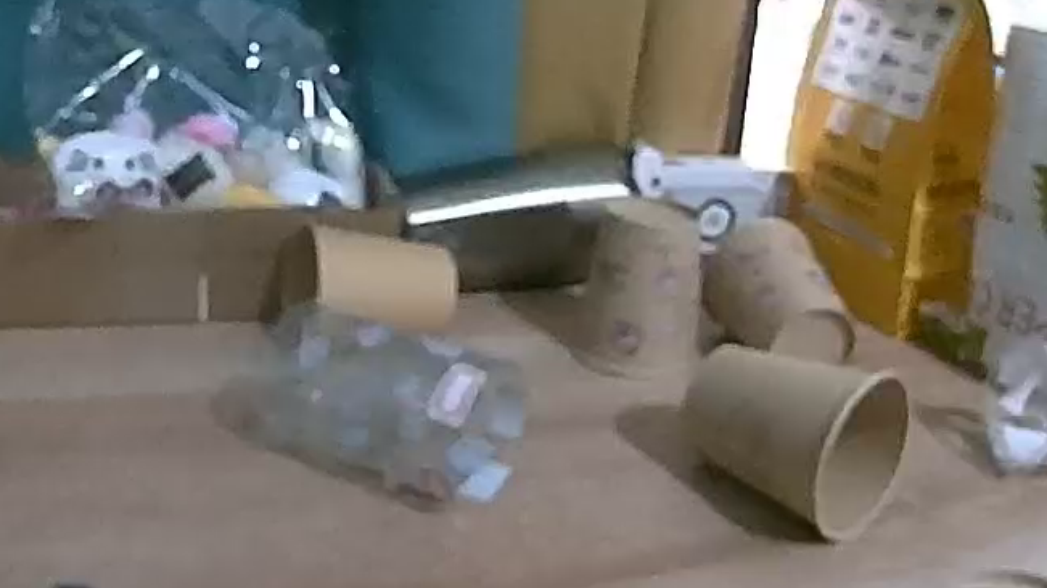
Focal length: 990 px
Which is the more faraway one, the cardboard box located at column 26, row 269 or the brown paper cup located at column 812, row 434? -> The cardboard box
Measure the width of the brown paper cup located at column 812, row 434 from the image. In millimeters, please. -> About 59 mm
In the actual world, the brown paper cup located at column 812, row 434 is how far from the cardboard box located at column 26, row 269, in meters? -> About 0.404 m
